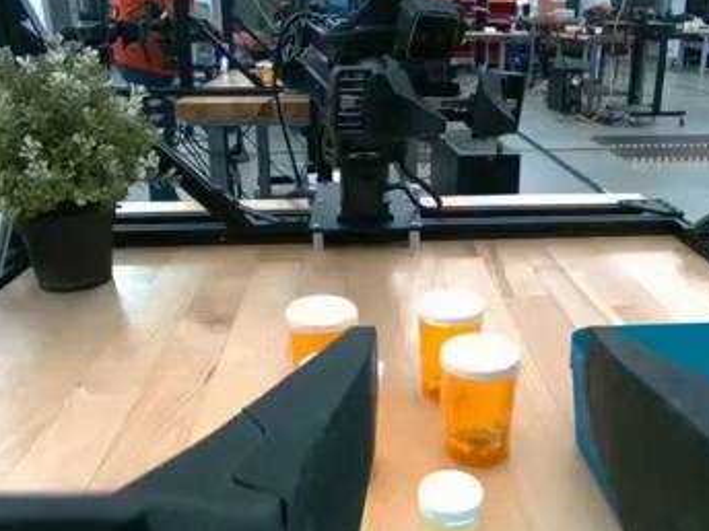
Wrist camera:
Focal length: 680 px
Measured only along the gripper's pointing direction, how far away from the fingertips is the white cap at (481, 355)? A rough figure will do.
238 mm
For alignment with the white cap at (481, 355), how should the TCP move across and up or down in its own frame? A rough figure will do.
22 mm right, 131 mm down
